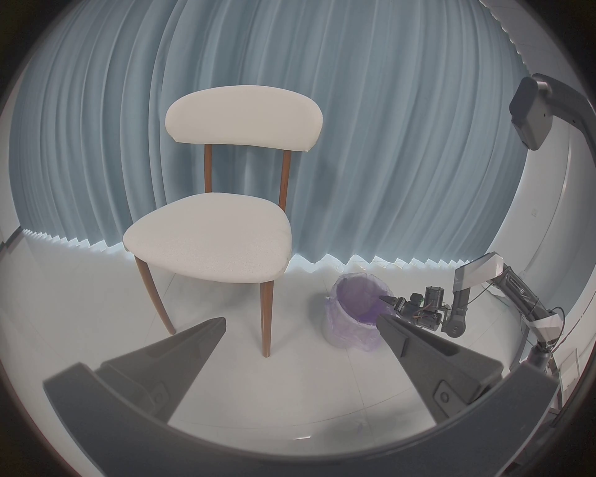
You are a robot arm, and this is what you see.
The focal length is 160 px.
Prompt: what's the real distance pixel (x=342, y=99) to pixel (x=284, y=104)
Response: Around 0.321 meters

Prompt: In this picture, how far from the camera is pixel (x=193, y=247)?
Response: Around 0.279 meters

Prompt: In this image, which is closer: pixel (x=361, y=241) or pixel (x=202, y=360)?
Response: Pixel (x=202, y=360)

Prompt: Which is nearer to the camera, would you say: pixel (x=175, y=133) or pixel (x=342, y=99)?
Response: Pixel (x=175, y=133)

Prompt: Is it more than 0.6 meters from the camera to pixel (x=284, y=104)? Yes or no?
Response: No

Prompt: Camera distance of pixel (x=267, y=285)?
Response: Around 0.373 meters

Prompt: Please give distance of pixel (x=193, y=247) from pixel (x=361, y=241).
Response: Around 0.967 meters

